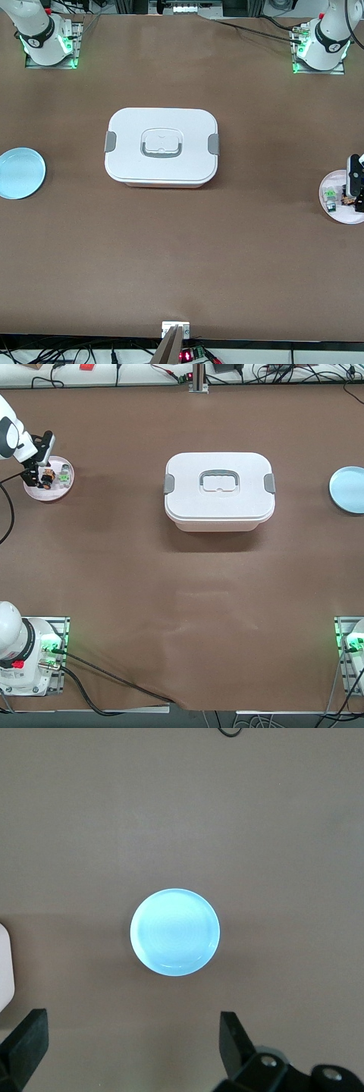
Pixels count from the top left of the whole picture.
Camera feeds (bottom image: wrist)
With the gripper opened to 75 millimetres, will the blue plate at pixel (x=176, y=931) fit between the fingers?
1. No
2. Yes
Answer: 1. No
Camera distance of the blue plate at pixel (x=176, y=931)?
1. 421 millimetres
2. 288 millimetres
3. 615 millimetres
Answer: 3. 615 millimetres
